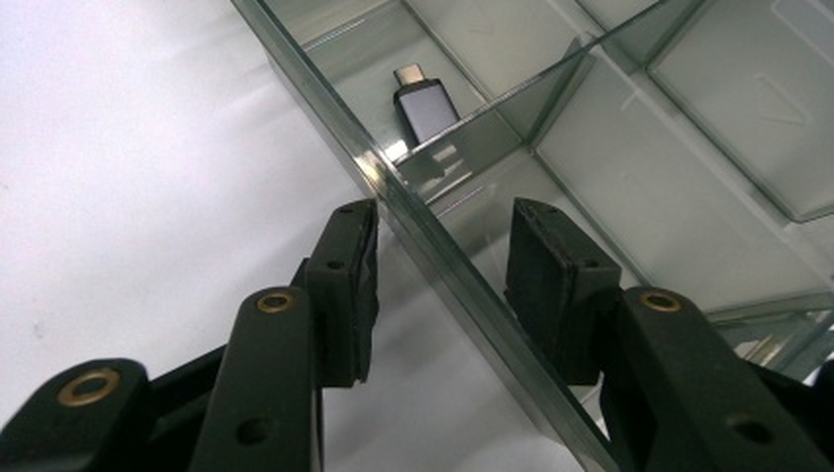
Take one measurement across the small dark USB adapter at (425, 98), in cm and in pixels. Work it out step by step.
True size: about 1.5 cm
Edge pixels: (398, 112), (445, 88)
Apparent size = sqrt((445 - 398)^2 + (112 - 88)^2) = 53 px
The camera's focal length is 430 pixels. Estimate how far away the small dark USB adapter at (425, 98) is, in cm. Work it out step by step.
Depth = focal length * true size / apparent size = 430 * 1.5 / 53 = 12.2 cm
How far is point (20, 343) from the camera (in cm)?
9.9
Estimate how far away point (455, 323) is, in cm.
10.7
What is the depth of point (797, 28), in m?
0.09
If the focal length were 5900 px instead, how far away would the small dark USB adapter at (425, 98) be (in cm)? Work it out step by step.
Depth = focal length * true size / apparent size = 5900 * 1.5 / 53 = 167.0 cm
